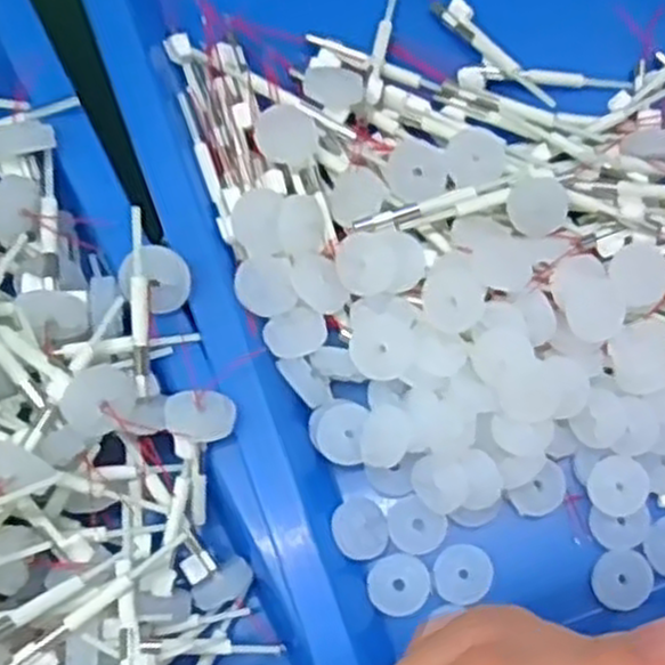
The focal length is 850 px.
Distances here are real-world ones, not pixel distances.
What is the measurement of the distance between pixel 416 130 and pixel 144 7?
104mm

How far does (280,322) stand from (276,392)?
0.081ft

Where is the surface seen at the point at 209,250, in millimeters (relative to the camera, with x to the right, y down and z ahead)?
(-38, -25, 303)

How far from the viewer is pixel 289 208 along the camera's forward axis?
302 mm

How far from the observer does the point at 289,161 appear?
0.319m

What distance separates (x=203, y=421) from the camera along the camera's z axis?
0.276 m

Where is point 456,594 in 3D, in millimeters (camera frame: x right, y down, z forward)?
(43, 91, 284)

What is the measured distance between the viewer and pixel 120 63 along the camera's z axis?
1.054ft

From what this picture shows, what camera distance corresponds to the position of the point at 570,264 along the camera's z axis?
288mm

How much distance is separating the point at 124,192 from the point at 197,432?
0.293ft

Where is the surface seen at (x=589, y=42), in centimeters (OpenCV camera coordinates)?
(10.0, -11.0, 33.6)

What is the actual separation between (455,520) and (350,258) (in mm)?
97

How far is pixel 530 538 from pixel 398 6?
0.679 ft

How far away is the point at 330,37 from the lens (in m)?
0.344

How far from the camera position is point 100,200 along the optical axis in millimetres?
313

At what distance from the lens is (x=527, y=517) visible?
0.291m

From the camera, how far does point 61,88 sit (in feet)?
1.050
